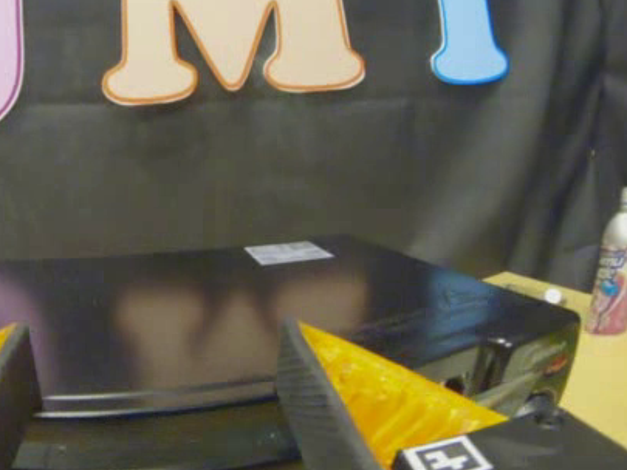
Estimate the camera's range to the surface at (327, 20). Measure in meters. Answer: Around 0.62 m.
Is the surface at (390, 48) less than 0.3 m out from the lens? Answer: No.
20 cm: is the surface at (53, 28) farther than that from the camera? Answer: Yes.
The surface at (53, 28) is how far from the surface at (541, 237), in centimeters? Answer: Around 86 cm.
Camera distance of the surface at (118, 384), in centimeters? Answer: Around 16 cm.
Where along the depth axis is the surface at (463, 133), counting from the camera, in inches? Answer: Around 29 in.
